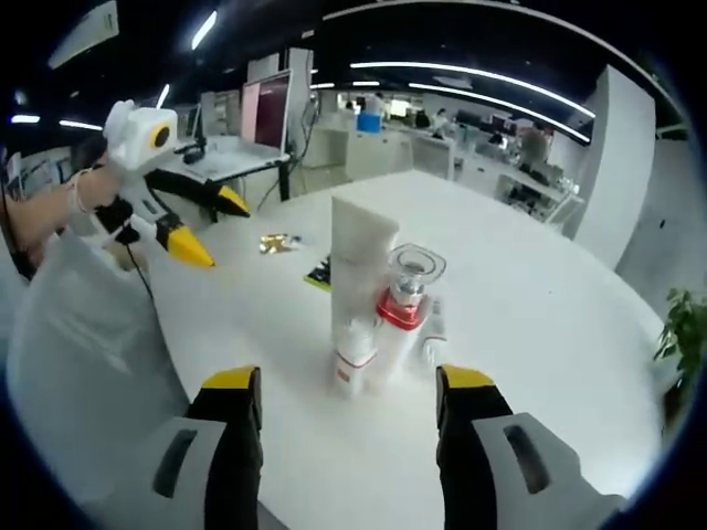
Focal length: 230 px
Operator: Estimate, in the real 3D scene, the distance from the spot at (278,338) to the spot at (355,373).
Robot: Approximately 138 mm
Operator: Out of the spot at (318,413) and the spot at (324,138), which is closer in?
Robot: The spot at (318,413)
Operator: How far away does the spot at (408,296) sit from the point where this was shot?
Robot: Approximately 161 mm
